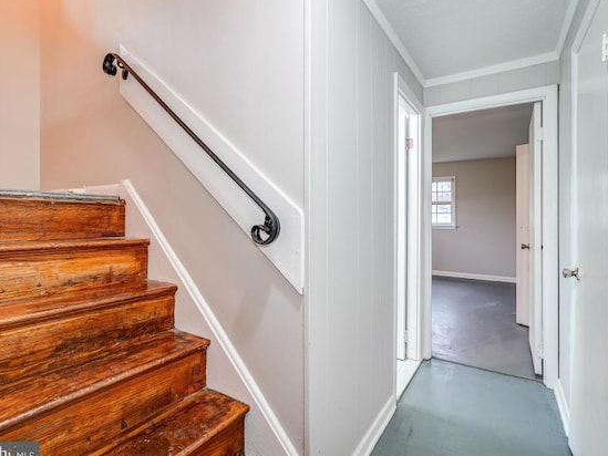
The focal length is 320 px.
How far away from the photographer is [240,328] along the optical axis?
1265 mm

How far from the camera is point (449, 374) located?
2.25 meters

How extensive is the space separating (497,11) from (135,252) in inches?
87.4

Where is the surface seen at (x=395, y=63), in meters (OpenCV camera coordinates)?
(0.56, -1.00, 1.91)

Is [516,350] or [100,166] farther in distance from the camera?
[516,350]

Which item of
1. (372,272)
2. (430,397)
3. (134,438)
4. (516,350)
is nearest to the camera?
(134,438)

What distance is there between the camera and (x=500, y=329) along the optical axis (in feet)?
10.4

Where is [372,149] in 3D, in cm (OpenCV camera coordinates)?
(35, -39, 157)

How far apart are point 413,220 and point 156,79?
1.90 m

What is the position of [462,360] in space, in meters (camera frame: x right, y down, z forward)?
(1.28, 1.06, 2.48)

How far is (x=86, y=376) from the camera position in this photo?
1027 mm

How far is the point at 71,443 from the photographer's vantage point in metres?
0.94

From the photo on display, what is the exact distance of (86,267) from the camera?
52.1 inches

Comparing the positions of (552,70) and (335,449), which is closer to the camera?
(335,449)

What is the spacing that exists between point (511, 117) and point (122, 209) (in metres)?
3.84

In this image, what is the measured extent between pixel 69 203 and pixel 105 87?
74 cm

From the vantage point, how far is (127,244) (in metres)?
1.45

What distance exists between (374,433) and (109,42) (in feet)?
8.22

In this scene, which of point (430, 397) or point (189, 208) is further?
point (430, 397)

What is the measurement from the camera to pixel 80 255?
51.4 inches

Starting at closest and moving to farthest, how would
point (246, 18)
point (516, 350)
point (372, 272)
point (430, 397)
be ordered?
point (246, 18) < point (372, 272) < point (430, 397) < point (516, 350)

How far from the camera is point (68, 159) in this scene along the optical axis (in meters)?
2.06

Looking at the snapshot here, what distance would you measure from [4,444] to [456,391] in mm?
2193
